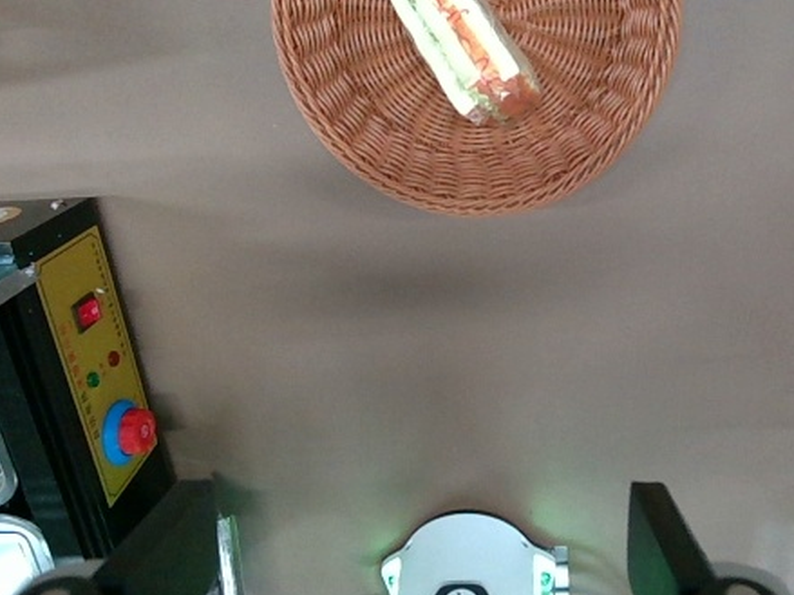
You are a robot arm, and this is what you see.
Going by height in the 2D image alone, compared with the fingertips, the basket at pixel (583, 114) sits higher.
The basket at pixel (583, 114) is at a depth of 56.0 cm.
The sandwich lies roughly 36.5 cm from the fingertips.
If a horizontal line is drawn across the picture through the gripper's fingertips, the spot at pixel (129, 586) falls below it.
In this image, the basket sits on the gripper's right.
